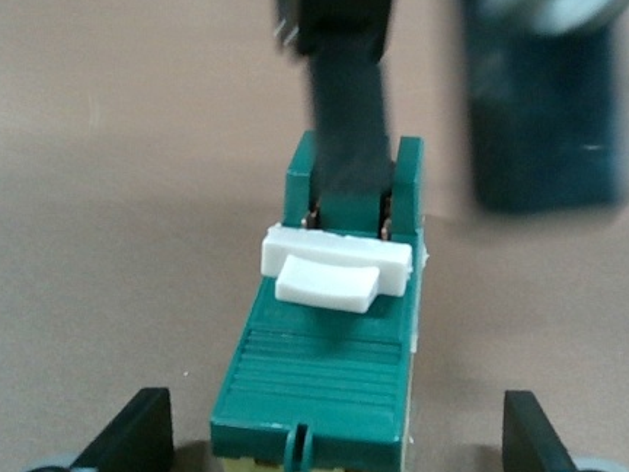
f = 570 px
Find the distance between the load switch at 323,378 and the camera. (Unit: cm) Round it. ~13cm
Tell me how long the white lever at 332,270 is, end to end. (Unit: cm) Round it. ~4cm
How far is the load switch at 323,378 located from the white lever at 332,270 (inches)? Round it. ~1in
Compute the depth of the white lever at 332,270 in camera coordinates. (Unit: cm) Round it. ~15cm
